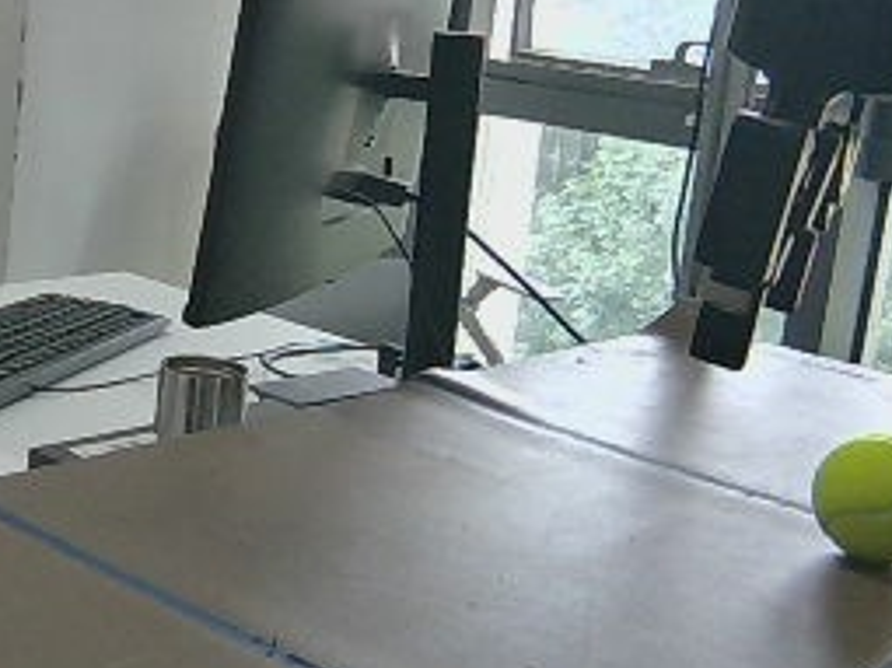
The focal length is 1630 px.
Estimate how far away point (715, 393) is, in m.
1.193
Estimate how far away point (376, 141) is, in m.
1.330
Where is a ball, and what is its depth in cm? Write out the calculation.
Pixel: (883, 491)
Edges: (879, 435), (879, 561)
Apparent span = 561 - 435 = 126 px
True span ~ 6.6 cm
Distance from the camera = focal length * true span / apparent span = 1630 * 6.6 / 126 = 85.4 cm
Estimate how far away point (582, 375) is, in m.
1.202
